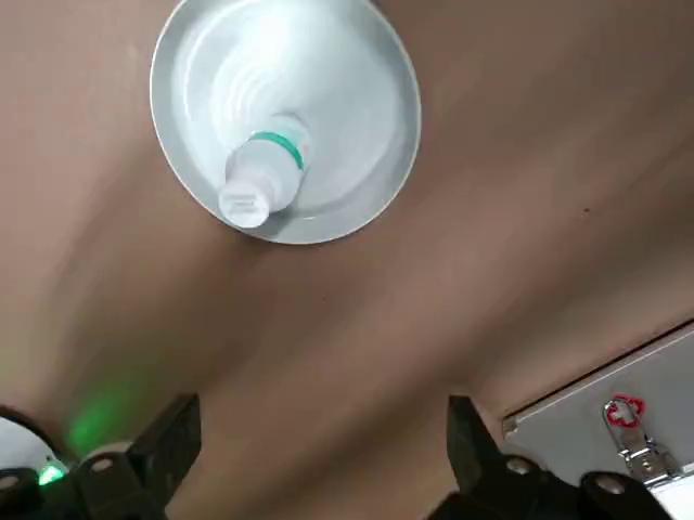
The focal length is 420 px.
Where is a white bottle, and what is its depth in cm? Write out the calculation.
Position in the image: (266, 168)
Edge pixels: (240, 146), (291, 200)
Apparent size = sqrt((291 - 240)^2 + (200 - 146)^2) = 74 px
Actual size ≈ 4.3 cm
Depth = focal length * actual size / apparent size = 420 * 4.3 / 74 = 24.4 cm
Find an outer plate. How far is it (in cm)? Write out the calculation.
Position in the image: (236, 62)
Edge pixels: (154, 121), (420, 121)
Apparent size = 420 - 154 = 266 px
Actual size ≈ 18.4 cm
Depth = focal length * actual size / apparent size = 420 * 18.4 / 266 = 29.1 cm
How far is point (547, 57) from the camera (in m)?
0.267
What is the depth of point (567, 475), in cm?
36.9
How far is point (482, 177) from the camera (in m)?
0.314
